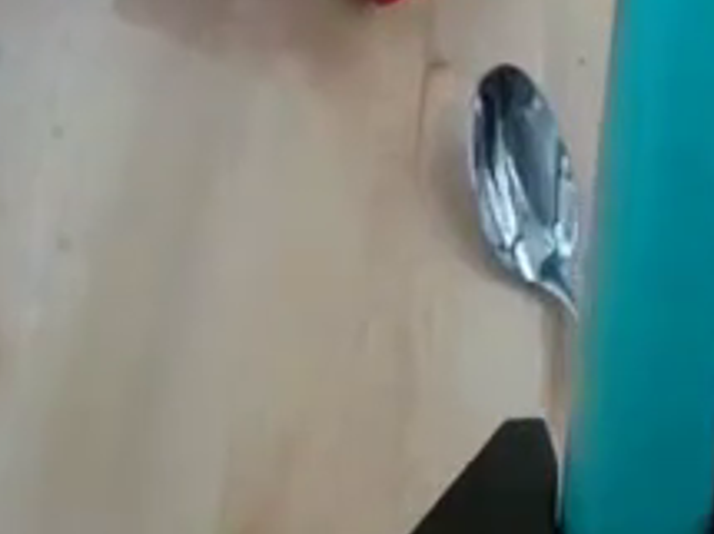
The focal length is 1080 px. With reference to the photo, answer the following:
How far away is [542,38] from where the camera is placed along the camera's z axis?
0.35 meters

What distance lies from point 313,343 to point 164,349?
1.47 inches

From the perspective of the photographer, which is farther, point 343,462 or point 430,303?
point 430,303

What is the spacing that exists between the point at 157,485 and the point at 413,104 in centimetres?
13.2

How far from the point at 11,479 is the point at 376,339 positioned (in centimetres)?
9.3

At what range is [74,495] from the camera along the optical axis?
218 mm

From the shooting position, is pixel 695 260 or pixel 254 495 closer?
pixel 695 260

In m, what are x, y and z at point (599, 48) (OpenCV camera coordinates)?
(0.084, -0.075, 0.363)

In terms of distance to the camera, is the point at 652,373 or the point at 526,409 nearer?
the point at 652,373

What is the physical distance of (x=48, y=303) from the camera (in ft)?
0.75

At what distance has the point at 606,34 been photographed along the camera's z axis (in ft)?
1.21

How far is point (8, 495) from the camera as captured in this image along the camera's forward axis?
0.21 m

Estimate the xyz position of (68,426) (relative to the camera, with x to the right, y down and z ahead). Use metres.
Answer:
(-0.056, 0.032, 0.222)

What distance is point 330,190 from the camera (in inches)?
10.94

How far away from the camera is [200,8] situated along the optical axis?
276 millimetres

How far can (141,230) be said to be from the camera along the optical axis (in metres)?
0.25

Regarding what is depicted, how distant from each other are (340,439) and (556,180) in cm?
10.4
